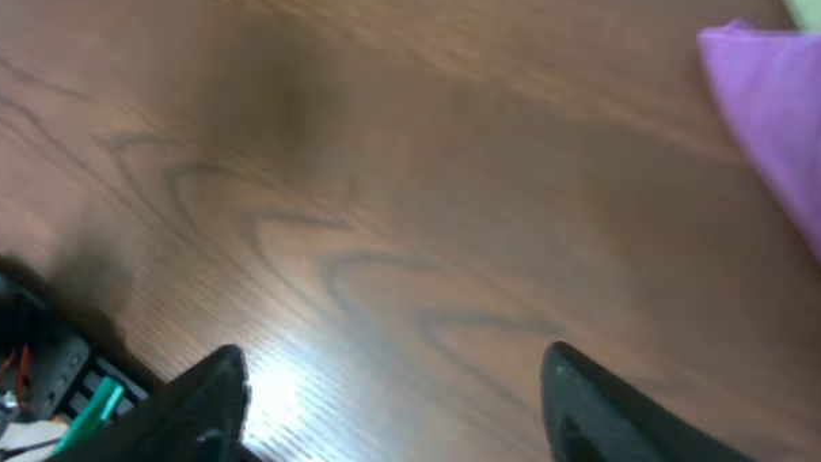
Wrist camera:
1. Where is the cloth at (x=764, y=65) relative to my fingertips, in my own frame?
right: 11.5 inches / up: 1.4 inches / forward: 11.4 inches
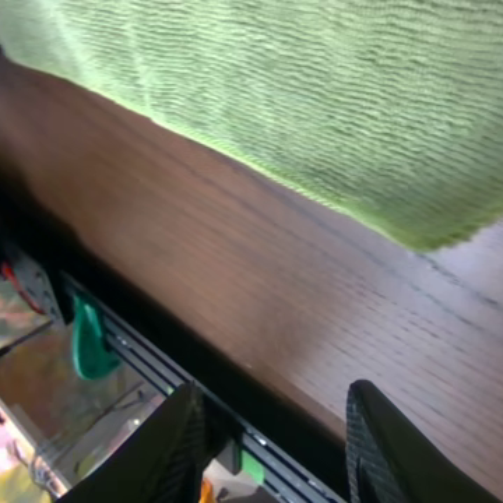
2. Where is the cloth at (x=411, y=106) relative to my fingertips, in my own frame?
right: 1.4 inches / up: 2.2 inches / forward: 2.0 inches
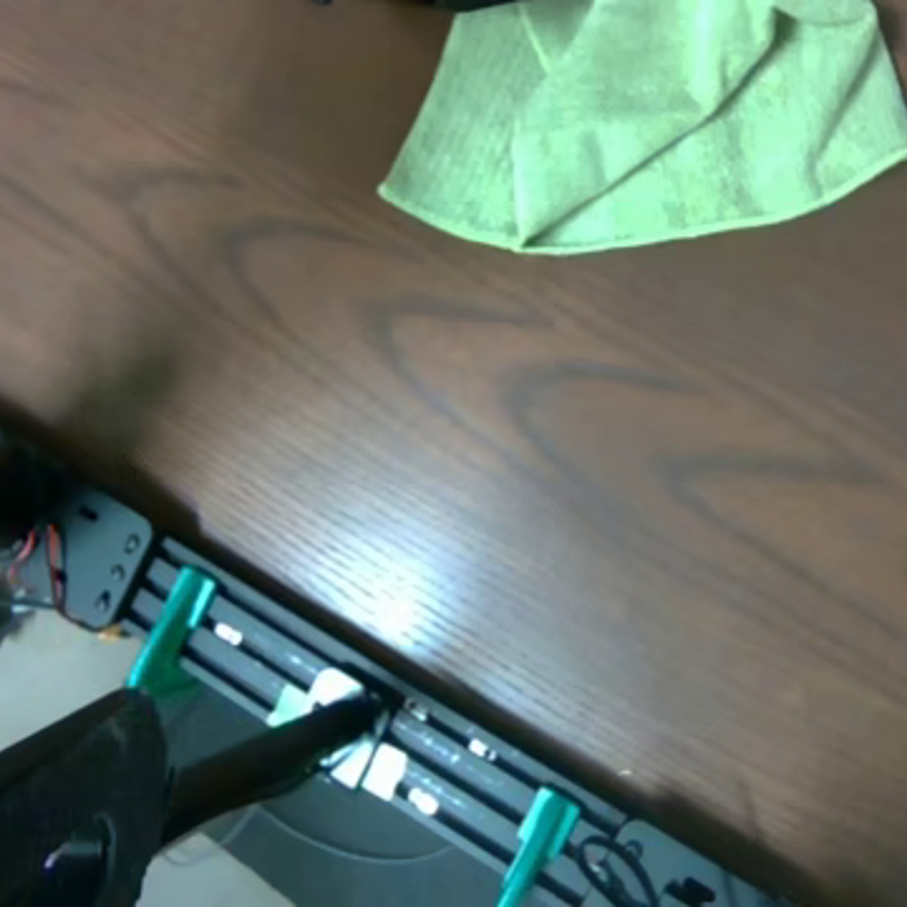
3. Where is the cloth at (x=636, y=122) relative to my fingertips, in my own frame?
right: 1.8 inches / up: 1.9 inches / forward: 16.1 inches
